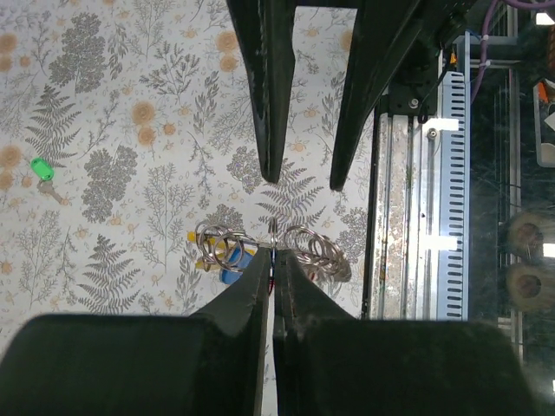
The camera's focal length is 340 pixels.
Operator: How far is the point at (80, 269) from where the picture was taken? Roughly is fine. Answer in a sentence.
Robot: The estimated depth of the point at (80, 269) from the camera is 0.51 metres.
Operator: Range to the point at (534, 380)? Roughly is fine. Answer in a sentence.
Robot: Along the camera's viewing axis, the point at (534, 380) is 0.43 metres out.
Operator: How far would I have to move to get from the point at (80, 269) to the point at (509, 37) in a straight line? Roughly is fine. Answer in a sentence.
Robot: As the crow flies, the point at (80, 269) to the point at (509, 37) is 0.75 metres.
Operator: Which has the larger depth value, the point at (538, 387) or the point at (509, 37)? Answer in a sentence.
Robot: Of the point at (538, 387) and the point at (509, 37), the one farther from the camera is the point at (509, 37).
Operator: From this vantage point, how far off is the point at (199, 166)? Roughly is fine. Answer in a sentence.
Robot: Measured from the camera, the point at (199, 166) is 0.52 metres away.
